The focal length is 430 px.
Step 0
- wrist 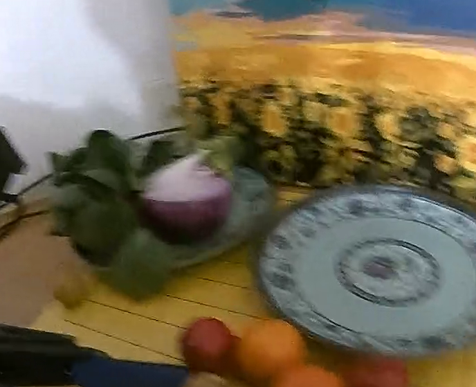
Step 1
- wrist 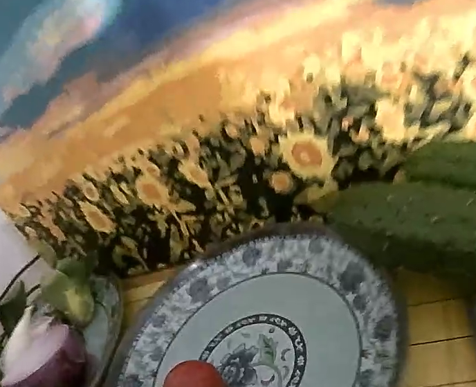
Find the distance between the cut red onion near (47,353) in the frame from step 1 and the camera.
Depth: 233 mm.

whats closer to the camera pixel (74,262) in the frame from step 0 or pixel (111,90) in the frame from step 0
Pixel (74,262) in the frame from step 0 is in front.

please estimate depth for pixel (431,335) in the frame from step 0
It's 205 mm away.

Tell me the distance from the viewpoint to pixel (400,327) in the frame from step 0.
Roughly 216 mm.

